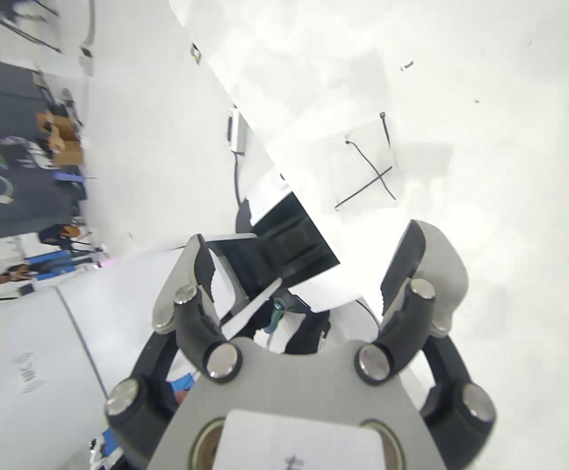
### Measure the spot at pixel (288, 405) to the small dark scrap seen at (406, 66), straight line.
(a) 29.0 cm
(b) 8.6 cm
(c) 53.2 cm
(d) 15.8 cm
a

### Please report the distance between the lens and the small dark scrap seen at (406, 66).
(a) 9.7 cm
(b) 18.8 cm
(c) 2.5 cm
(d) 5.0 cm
b

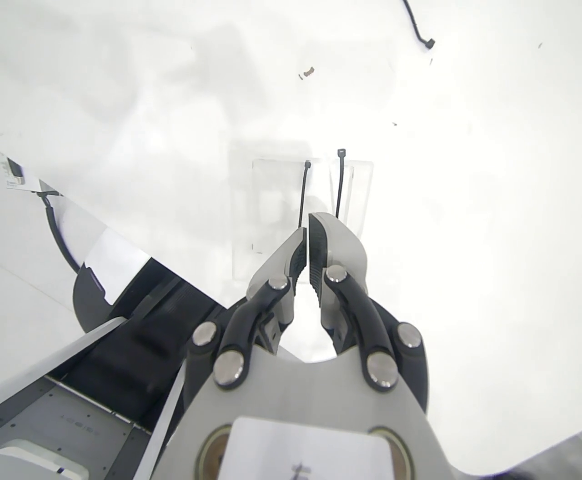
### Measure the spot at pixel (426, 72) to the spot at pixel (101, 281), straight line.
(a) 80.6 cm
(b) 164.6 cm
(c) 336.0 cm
a

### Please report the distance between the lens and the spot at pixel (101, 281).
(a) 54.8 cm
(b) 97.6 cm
a

